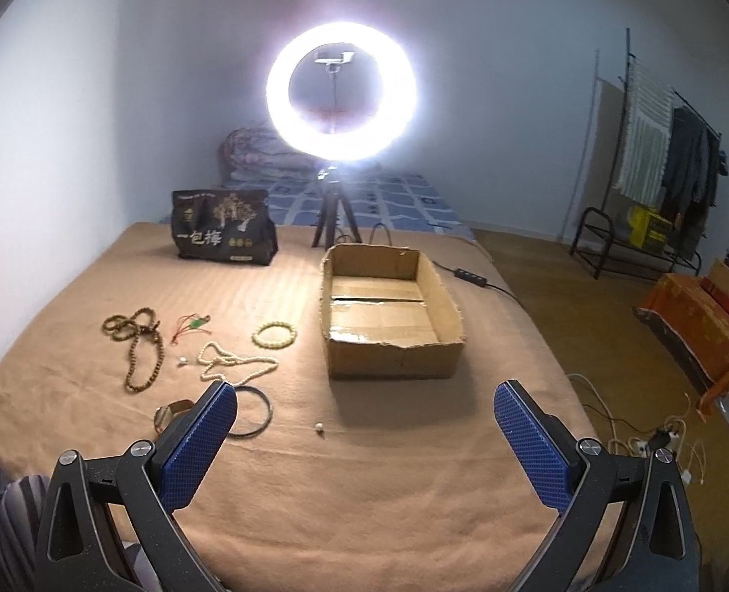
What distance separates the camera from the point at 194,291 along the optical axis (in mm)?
488

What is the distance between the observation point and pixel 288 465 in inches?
10.22

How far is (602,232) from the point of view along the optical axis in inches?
59.56

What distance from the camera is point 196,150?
96.9 cm

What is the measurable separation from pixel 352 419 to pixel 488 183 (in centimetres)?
185.0

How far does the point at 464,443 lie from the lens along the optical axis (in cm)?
29.4

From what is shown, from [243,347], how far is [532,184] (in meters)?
2.02

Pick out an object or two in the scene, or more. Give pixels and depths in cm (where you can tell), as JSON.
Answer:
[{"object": "pale bead necklace", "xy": [233, 364]}, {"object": "empty cardboard box", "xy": [396, 356], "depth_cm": 33.4}]

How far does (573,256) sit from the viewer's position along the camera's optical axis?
173.2 centimetres

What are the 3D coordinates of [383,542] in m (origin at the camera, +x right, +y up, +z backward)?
(0.016, -0.213, -0.201)

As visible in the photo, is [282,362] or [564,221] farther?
[564,221]

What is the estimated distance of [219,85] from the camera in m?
0.99

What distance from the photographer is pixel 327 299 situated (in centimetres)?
44.4

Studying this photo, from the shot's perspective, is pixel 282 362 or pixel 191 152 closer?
pixel 282 362

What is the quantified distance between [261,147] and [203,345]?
1.08 meters

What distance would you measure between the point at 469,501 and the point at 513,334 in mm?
302

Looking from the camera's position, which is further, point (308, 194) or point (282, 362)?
point (308, 194)

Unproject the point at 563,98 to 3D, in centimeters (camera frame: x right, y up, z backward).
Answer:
(129.5, 128.5, -136.6)
